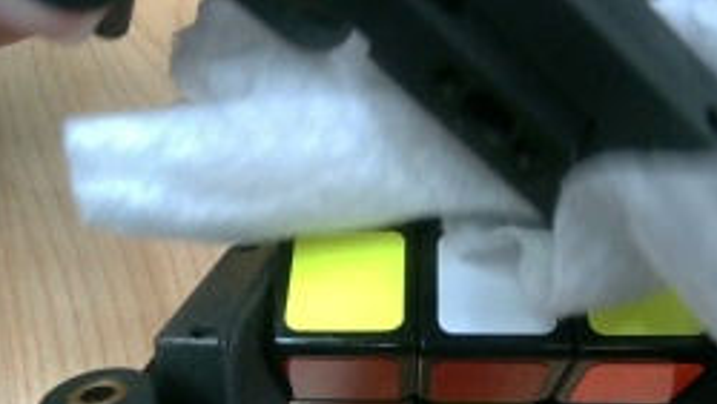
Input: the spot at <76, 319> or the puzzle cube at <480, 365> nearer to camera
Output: The puzzle cube at <480, 365>, it seems.
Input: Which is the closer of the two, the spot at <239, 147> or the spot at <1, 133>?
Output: The spot at <239, 147> is nearer.
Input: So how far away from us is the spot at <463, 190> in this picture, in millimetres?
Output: It's about 71 millimeters away.
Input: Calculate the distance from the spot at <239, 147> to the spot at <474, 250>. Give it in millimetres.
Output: The distance is about 30 millimeters.
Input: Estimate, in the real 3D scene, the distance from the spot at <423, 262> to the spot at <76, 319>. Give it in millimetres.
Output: That's roughly 127 millimeters.
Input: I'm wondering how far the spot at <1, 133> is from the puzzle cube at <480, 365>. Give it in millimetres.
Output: approx 191 millimeters
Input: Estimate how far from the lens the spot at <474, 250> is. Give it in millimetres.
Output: 69 millimeters from the camera.
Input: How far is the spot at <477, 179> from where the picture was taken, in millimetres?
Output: Approximately 71 millimeters.
